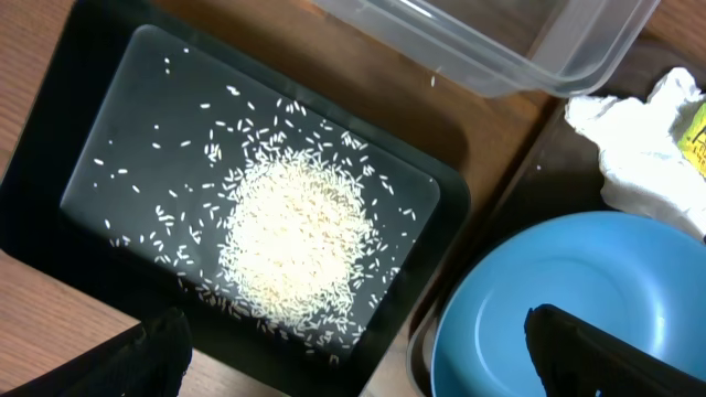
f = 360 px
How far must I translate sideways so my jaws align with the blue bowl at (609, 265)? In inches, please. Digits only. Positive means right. +7
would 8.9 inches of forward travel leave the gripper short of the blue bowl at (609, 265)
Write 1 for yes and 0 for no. 0
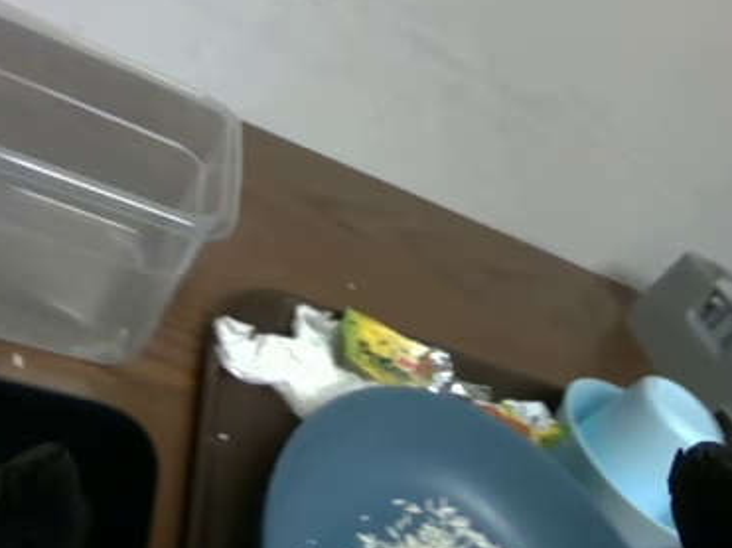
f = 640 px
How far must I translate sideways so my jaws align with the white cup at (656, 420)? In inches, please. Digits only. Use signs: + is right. +6
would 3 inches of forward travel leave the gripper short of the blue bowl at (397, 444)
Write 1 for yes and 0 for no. 1
